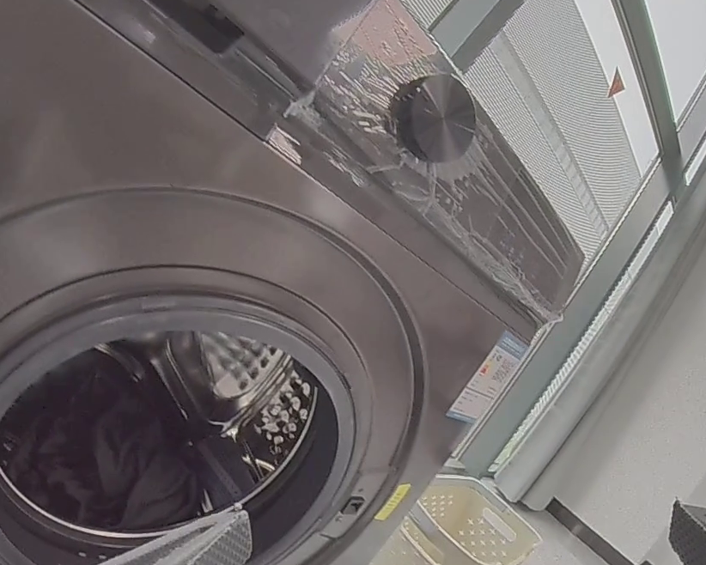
- Which one is farther, camera-wise: the spot at pixel <588, 446> or the spot at pixel <484, 38>?
- The spot at pixel <588, 446>
- how far is it the spot at pixel <173, 59> to the spot at pixel <378, 422>
Report lengths in cm. Round it.
- Around 34 cm
- Is the spot at pixel <351, 515> more than 20 cm from where the picture was taken? Answer yes or no.
- Yes
- Can you measure the spot at pixel <351, 515> to the spot at pixel <588, 446>, in cm? Round it.
- Around 214 cm
- What's the distance from my viewpoint to the spot at pixel <173, 59>, in cm? Round it.
- Around 21 cm
- How far is the spot at pixel <676, 110> from where the picture was taken, in cm? Round it.
- Around 180 cm
- Given the spot at pixel <689, 130> and the spot at pixel <378, 422>, return the one farther from the camera.
- The spot at pixel <689, 130>
